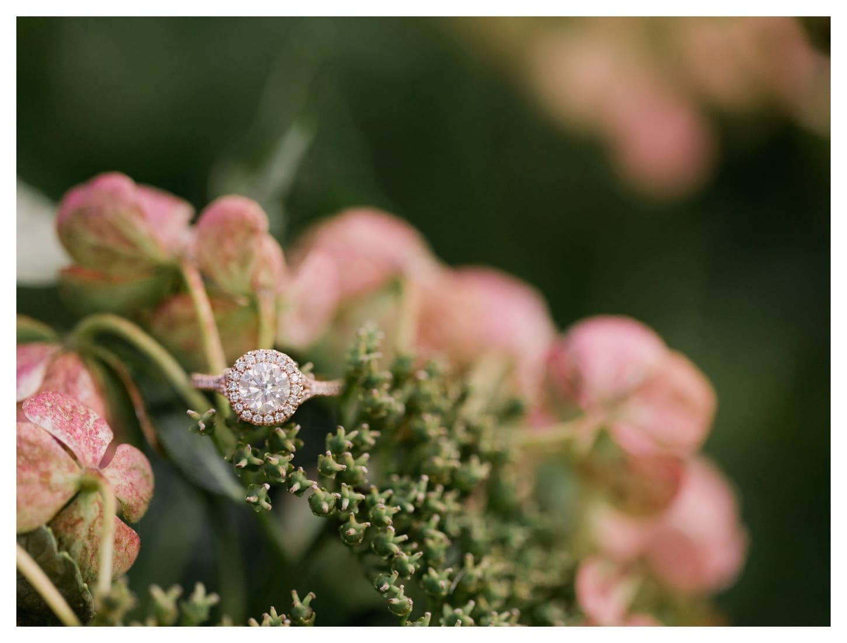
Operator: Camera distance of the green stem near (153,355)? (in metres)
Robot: 0.168 metres
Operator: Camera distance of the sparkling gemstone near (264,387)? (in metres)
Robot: 0.162 metres
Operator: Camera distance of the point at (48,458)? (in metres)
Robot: 0.154 metres
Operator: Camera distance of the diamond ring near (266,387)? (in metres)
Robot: 0.162 metres
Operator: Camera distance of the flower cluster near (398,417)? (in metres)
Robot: 0.174 metres
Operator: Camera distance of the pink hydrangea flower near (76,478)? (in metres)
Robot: 0.154 metres
